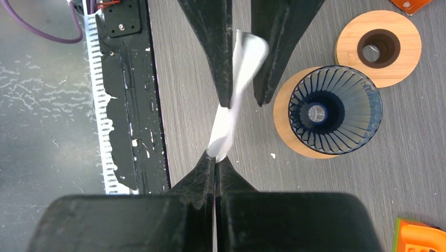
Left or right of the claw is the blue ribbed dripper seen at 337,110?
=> right
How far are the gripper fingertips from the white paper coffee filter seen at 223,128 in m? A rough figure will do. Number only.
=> 0.03
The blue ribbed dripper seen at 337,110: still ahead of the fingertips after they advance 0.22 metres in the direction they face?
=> No
